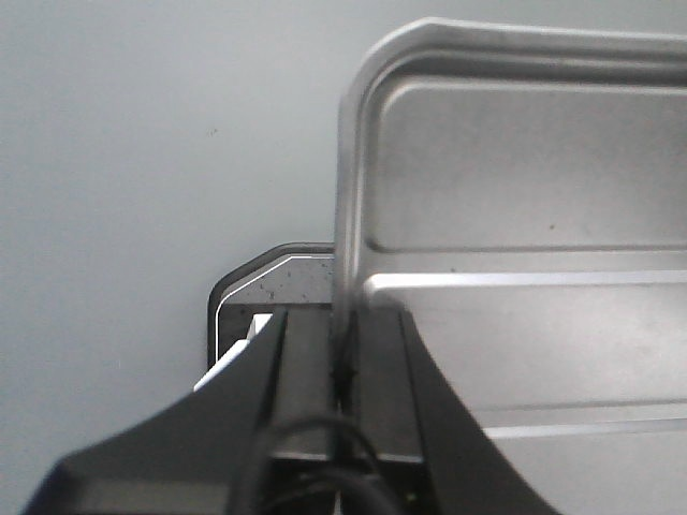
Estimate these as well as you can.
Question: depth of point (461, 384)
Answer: 14.9 centimeters

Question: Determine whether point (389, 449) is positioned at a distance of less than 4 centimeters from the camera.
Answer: No

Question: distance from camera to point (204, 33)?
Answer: 90.6 centimeters

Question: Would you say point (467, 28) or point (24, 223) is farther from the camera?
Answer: Point (24, 223)

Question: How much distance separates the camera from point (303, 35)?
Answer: 92.3 centimeters

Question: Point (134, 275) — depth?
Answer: 90.0 centimeters

